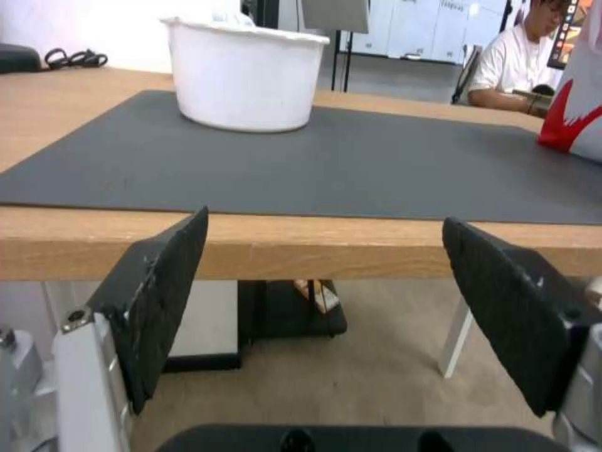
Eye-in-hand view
What distance separates the spot at pixel <148, 100> from the camera? Measure in cm. Number only.
49.6
closer one? the spot at pixel <120, 68> / the spot at pixel <514, 338>
spot at pixel <514, 338>
the spot at pixel <524, 150> or the spot at pixel <306, 166> nearer to camera
spot at pixel <306, 166>
Based on this photo, what's the distance between the spot at pixel <148, 100> and the spot at pixel <399, 224>? Measure in cm. Number only.
43.4
